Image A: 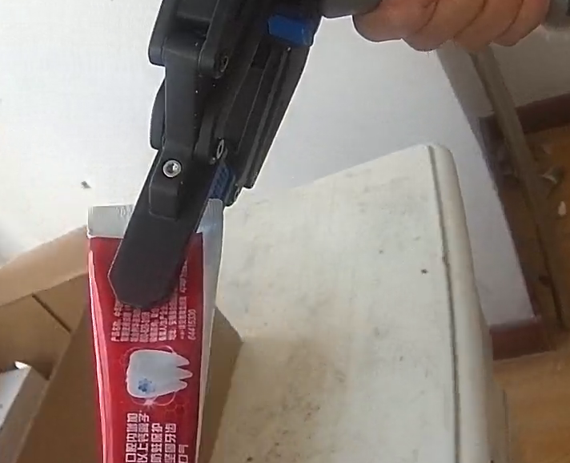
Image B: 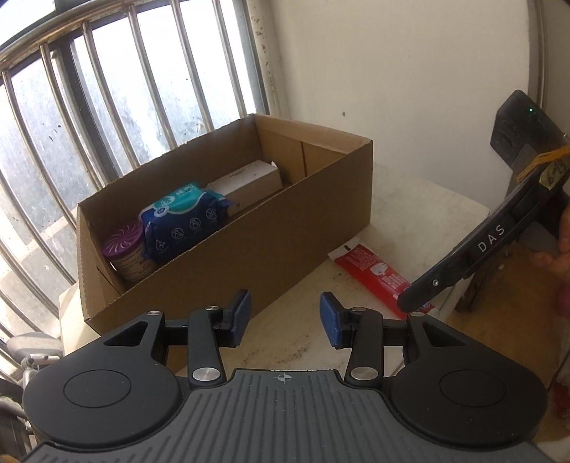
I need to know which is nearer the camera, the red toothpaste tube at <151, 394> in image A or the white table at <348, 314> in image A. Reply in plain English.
Pretty sure it's the red toothpaste tube.
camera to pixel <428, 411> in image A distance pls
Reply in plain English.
Pixel <428, 411> in image A sits about 0.270 m away.
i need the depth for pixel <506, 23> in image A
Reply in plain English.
Looks like 0.210 m.
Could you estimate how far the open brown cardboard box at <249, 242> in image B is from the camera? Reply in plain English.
Approximately 0.225 m.
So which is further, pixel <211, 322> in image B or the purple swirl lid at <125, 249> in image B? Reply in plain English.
The farther one is the purple swirl lid at <125, 249> in image B.
